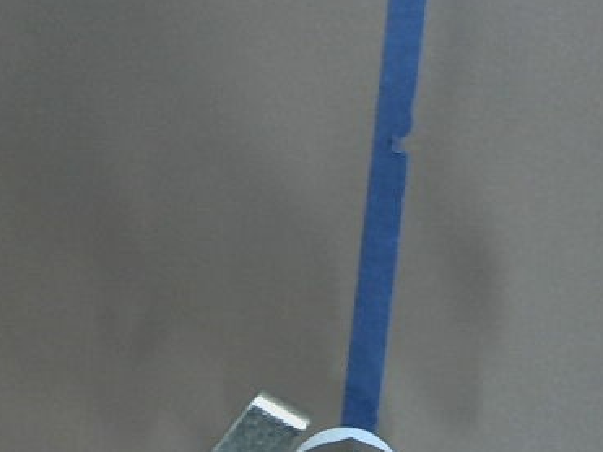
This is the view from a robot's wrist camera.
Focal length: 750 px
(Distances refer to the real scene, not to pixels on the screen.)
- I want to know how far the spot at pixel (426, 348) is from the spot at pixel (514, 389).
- 34 mm
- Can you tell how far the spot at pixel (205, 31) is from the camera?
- 253 mm
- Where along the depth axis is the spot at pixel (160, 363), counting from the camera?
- 259 mm
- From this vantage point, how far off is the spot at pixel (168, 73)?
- 254 mm
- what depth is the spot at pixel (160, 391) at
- 259 mm
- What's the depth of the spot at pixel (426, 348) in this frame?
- 257 mm
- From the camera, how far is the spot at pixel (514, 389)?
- 257 mm
